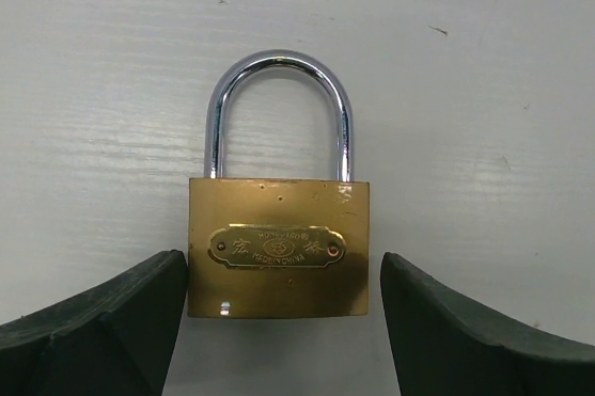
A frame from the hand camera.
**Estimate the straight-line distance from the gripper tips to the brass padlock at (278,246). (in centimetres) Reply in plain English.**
The brass padlock at (278,246) lies roughly 0.7 cm from the fingertips.

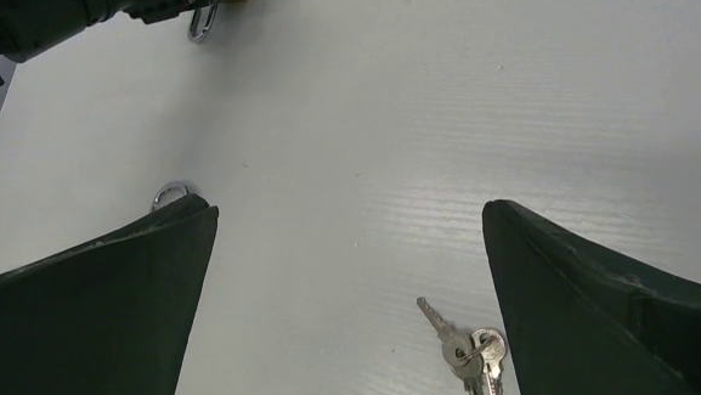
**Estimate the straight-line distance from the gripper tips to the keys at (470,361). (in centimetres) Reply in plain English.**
The keys at (470,361) lies roughly 15.2 cm from the fingertips.

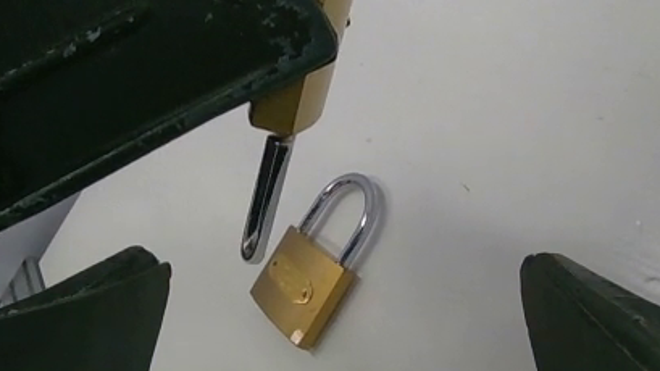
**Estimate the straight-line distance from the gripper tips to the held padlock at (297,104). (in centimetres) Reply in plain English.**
The held padlock at (297,104) lies roughly 4.0 cm from the fingertips.

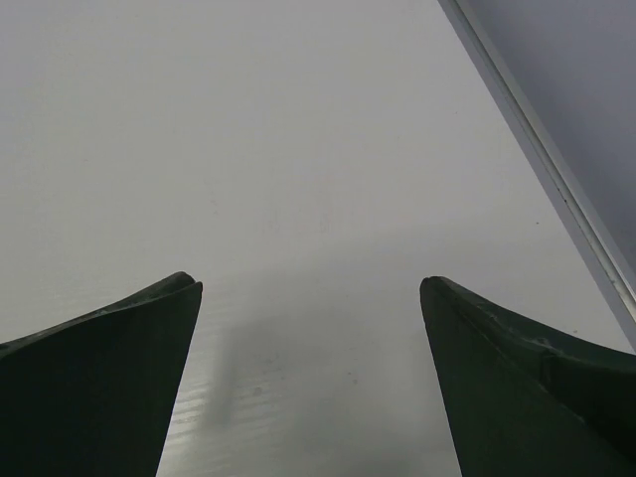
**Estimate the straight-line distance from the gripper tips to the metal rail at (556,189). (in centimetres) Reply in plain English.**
The metal rail at (556,189) lies roughly 21.9 cm from the fingertips.

